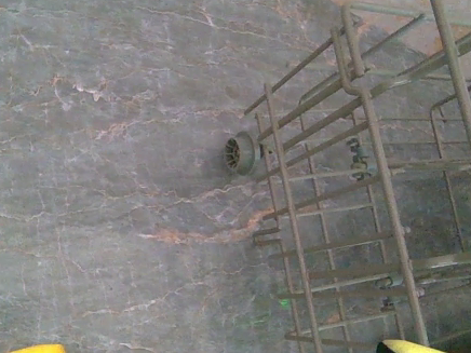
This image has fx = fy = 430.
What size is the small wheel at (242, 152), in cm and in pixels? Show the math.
Real span: about 3.4 cm
Opposite edges: (228, 169), (254, 139)
Span in the image = sqrt((254 - 228)^2 + (169 - 139)^2) = 40 px
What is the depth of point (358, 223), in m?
0.411
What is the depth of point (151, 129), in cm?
34.3
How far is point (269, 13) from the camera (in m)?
0.426
